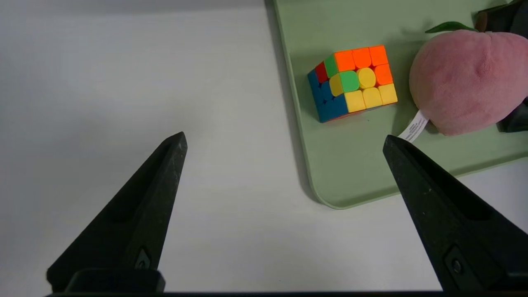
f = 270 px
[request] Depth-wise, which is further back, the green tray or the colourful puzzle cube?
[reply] In this photo, of the green tray and the colourful puzzle cube, the more distant one is the green tray.
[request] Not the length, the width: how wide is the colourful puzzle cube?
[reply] The span of the colourful puzzle cube from edge to edge is 3.0 in.
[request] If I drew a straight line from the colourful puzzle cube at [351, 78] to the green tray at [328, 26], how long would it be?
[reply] The colourful puzzle cube at [351, 78] and the green tray at [328, 26] sit about 3.9 in from each other.
